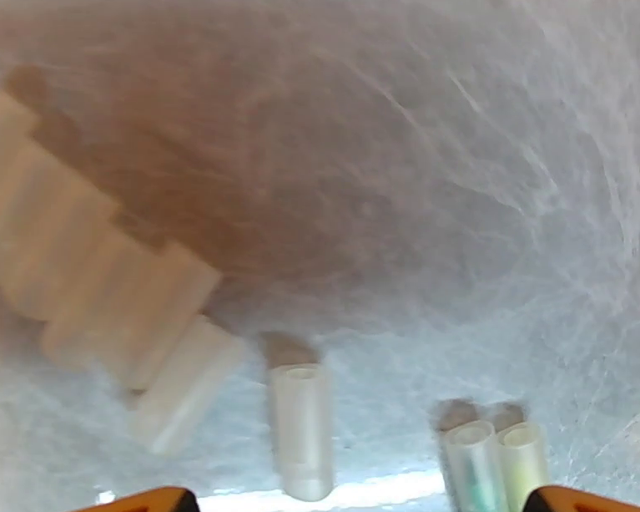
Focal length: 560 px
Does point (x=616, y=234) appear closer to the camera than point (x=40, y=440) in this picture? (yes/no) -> No
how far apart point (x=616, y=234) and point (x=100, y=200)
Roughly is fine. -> 0.16 metres
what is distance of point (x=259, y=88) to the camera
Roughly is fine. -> 0.14 metres
